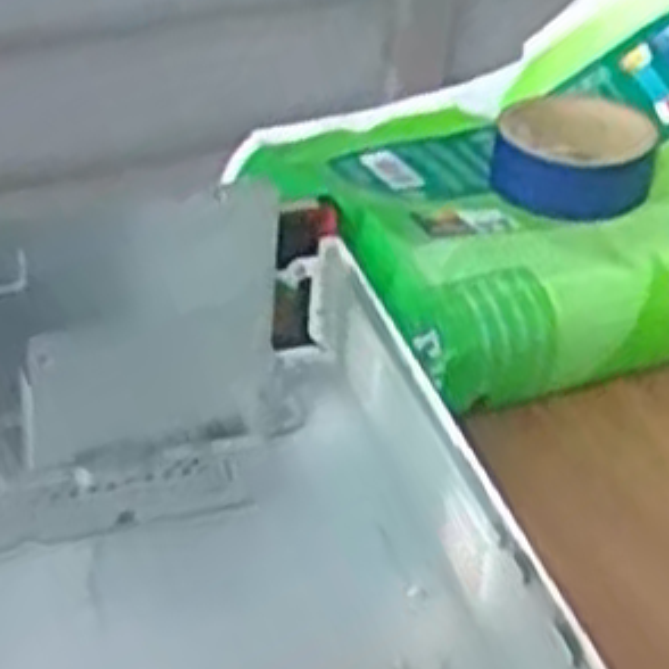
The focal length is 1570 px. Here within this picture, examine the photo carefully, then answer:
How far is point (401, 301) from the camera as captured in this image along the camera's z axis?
72.1 centimetres

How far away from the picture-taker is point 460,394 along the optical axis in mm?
748

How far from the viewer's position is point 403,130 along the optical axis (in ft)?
2.93

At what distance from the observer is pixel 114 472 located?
65.0cm

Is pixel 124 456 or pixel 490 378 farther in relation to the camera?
pixel 490 378

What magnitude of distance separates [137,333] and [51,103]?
80.7 cm

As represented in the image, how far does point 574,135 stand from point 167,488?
32.2 centimetres

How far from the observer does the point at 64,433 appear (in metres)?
0.64

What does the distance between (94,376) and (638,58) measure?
44.0cm

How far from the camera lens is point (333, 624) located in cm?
72.7

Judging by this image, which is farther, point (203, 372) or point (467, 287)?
point (467, 287)

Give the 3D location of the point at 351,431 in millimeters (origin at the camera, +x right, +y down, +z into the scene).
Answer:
(8, 46, 744)

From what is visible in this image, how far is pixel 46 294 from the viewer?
70.1 cm

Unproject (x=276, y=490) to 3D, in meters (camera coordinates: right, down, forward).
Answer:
(-0.026, 0.069, 0.696)

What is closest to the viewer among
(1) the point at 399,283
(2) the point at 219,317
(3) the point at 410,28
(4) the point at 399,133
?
(2) the point at 219,317

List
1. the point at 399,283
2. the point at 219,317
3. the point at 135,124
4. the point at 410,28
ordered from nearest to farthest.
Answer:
the point at 219,317 → the point at 399,283 → the point at 135,124 → the point at 410,28

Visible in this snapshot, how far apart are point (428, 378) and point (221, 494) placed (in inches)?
4.31

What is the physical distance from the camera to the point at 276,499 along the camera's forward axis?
2.294 ft

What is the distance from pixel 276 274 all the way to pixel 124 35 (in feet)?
2.38

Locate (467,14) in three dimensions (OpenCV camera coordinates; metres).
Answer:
(0.138, -0.331, 1.645)

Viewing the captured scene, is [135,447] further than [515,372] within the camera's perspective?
No

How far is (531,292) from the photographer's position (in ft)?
2.50

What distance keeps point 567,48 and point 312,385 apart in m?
0.29
